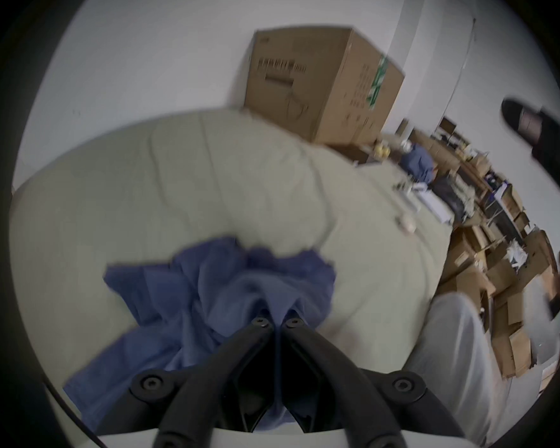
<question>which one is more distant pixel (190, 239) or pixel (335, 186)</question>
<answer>pixel (335, 186)</answer>
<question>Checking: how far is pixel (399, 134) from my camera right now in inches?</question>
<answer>65.7 inches</answer>
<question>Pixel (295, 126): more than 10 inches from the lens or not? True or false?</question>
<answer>true</answer>
